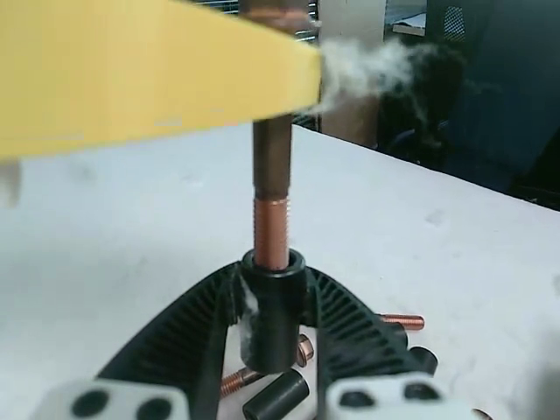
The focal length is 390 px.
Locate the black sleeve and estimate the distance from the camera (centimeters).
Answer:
(270, 307), 11.6 centimeters

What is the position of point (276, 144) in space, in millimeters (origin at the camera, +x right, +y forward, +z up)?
(-3, 102, 17)

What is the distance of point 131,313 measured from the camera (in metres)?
0.27

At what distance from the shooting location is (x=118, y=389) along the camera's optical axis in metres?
0.07

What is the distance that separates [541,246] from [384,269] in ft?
0.50

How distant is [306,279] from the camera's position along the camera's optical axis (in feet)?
0.40

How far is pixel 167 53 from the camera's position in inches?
1.93

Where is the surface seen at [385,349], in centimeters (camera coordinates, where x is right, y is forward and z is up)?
(2.2, 9.1, -3.2)

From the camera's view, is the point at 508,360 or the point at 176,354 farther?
the point at 508,360

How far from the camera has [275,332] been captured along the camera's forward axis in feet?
0.39

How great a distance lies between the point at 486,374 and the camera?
242mm

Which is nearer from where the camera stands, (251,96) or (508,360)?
(251,96)

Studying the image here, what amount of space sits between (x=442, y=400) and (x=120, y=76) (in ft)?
0.25

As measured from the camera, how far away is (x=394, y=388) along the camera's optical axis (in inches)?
3.04

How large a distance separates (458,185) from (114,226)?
352 millimetres

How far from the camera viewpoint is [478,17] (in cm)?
44.8

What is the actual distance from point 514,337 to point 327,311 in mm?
222

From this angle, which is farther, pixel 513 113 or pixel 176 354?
pixel 513 113
